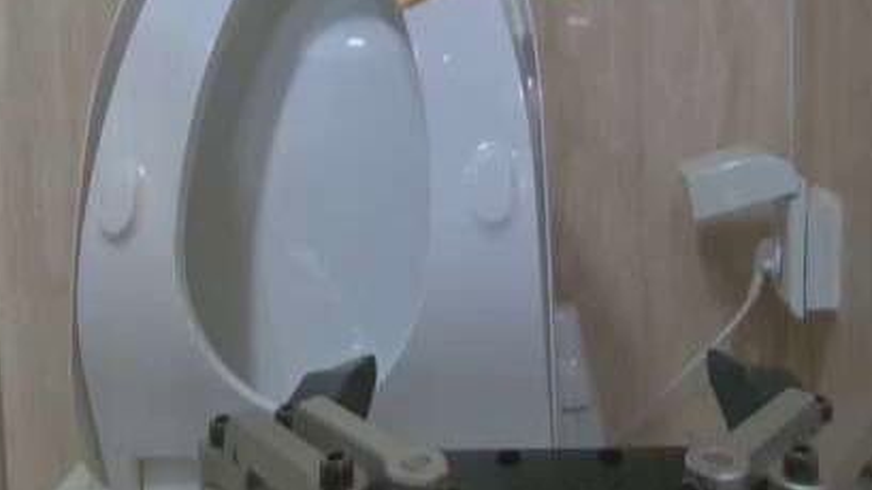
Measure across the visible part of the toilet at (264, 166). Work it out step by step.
Real size ≈ 37.1 cm
Edge pixels: (84, 176), (542, 151)
Size in the image = √((542 − 84)² + (176 − 151)²) = 459 px
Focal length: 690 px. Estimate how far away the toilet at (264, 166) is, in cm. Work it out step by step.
Depth = focal length × real size ÷ size in the image = 690 × 37.1 ÷ 459 = 55.8 cm
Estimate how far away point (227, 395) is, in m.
0.530
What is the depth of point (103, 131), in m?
0.557
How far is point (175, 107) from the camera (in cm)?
55.2
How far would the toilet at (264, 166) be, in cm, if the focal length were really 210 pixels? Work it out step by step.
Depth = focal length × real size ÷ size in the image = 210 × 37.1 ÷ 459 = 17.0 cm
